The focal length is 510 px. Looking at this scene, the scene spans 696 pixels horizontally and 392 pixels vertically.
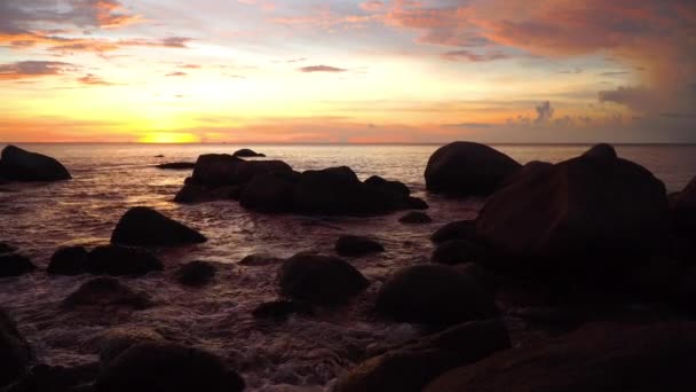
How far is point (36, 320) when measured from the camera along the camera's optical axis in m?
6.96

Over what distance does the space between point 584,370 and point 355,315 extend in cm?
396

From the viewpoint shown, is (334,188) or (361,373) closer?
(361,373)

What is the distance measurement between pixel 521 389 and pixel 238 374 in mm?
2983

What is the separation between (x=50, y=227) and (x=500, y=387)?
48.3 feet

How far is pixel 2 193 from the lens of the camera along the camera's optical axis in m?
24.6

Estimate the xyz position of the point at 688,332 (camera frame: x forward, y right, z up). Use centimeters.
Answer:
(390, 261, -105)

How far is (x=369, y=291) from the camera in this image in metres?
8.30

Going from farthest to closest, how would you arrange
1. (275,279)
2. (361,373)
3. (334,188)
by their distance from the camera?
(334,188)
(275,279)
(361,373)

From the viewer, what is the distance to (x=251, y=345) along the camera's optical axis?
6180mm

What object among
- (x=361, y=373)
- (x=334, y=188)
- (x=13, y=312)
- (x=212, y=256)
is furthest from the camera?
(x=334, y=188)

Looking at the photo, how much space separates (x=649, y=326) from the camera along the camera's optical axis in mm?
4230

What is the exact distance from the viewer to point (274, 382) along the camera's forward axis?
5293 mm

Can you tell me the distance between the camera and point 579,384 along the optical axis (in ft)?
11.4

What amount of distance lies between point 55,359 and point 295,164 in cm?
5076

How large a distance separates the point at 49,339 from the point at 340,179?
12656mm

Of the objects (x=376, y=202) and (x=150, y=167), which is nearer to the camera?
(x=376, y=202)

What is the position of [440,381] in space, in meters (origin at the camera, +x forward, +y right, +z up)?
(4.21, 0.76, -1.53)

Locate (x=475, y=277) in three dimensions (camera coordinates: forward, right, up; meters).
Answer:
(7.70, 1.93, -1.24)

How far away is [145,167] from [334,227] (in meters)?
41.4

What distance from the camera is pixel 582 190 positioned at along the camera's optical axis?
331 inches

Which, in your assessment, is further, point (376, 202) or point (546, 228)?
point (376, 202)

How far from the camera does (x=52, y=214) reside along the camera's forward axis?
17.2m
